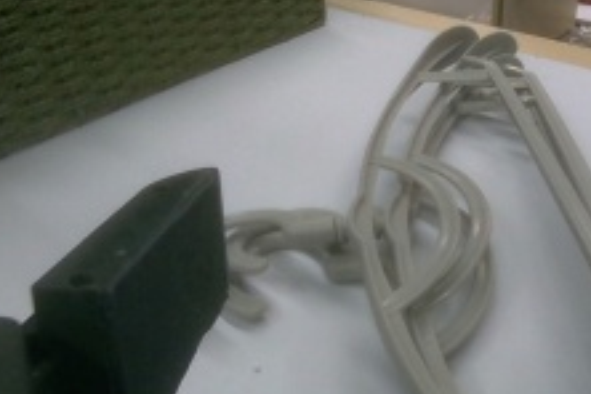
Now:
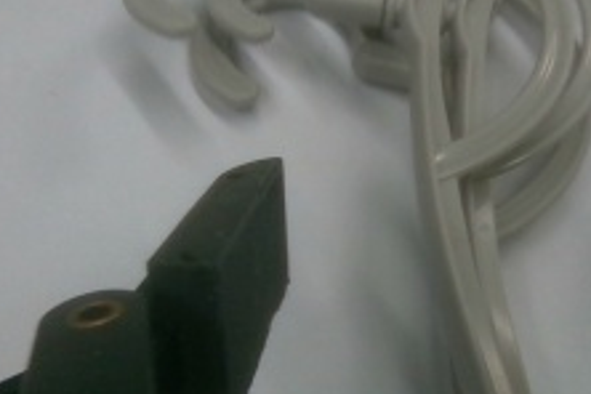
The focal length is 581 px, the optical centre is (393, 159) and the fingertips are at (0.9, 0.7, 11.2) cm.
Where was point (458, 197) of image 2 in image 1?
[404, 324]
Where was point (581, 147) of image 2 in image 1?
[488, 291]
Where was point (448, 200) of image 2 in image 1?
[397, 327]
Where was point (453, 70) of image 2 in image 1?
[391, 258]
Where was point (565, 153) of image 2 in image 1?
[477, 295]
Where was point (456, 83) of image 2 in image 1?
[394, 264]
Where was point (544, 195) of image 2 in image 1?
[468, 322]
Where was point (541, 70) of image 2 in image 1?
[442, 235]
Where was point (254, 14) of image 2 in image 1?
[252, 256]
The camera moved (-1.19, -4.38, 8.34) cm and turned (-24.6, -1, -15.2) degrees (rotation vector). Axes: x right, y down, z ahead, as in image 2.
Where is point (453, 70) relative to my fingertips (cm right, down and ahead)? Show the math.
Match in image 1: (391, 258)
Lens distortion: small
Corrected for the turn = (391, 258) rotated by (24.6, 1, 15.2) degrees = (409, 4)
Parallax in y = 4 - 70 = -66 px
Pixels from centre = 4 - 159 = -155 px
Depth = (focal length × move down - pixels from centre × move ahead) / parallax = (581 × (-4.38) - (-155) × 8.34) / (-66) = (-2544.78 - (-1292.7)) / (-66) = -1252.08 / (-66) = 19.0 cm
Right of the camera = (x - centre x) × depth / focal length = (453 - 393) × 19.0 / 581 = 2.0 cm
Down from the camera = (y - centre y) × depth / focal length = (70 - 159) × 19.0 / 581 = -2.9 cm
From the fingertips = (right, down, depth) - fingertips = (2.0, -2.9, 19.0) - (0.9, 0.7, 11.2) = (1.1, -3.6, 7.8) cm
Is that point where the fingertips would close? no
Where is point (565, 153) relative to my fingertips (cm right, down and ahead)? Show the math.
Match in image 1: (477, 295)
Lens distortion: small
Corrected for the turn = (477, 295) rotated by (24.6, 1, 15.2) degrees = (481, 63)
Parallax in y = 63 - 153 = -90 px
Pixels from centre = 63 - 159 = -96 px
Depth = (focal length × move down - pixels from centre × move ahead) / parallax = (581 × (-4.38) - (-96) × 8.34) / (-90) = (-2544.78 - (-800.64)) / (-90) = -1744.14 / (-90) = 19.4 cm
Right of the camera = (x - centre x) × depth / focal length = (565 - 393) × 19.4 / 581 = 5.7 cm
Down from the camera = (y - centre y) × depth / focal length = (153 - 159) × 19.4 / 581 = -0.2 cm
From the fingertips = (right, down, depth) - fingertips = (5.7, -0.2, 19.4) - (0.9, 0.7, 11.2) = (4.8, -0.9, 8.2) cm
Is that point where the fingertips would close? no
